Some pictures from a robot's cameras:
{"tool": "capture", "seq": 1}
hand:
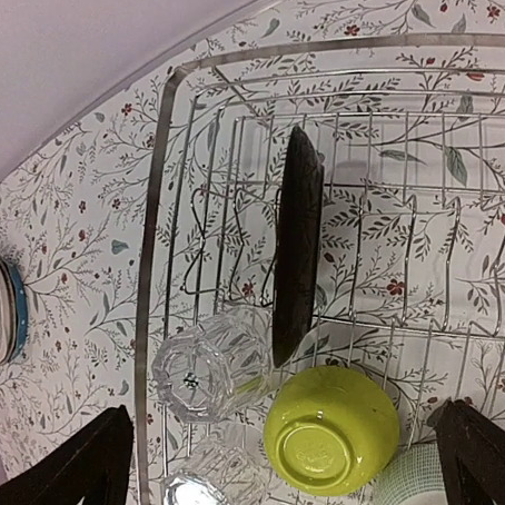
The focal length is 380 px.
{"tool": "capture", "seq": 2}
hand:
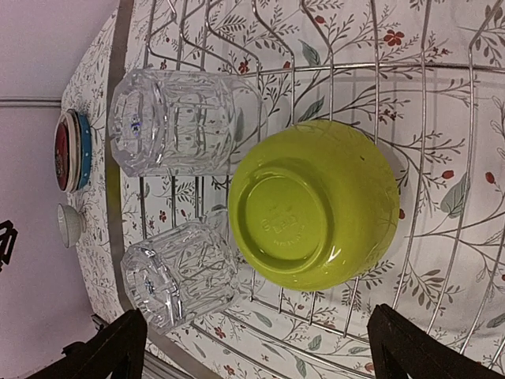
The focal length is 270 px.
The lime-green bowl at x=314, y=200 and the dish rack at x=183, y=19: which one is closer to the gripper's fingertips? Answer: lime-green bowl
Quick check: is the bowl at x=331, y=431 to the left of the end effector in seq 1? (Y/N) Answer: N.
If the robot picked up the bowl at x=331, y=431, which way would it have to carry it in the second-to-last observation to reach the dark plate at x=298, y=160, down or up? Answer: up
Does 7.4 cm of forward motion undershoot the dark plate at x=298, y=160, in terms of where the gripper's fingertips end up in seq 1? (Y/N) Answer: Y.
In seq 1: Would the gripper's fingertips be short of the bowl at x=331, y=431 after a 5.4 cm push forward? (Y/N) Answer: Y.
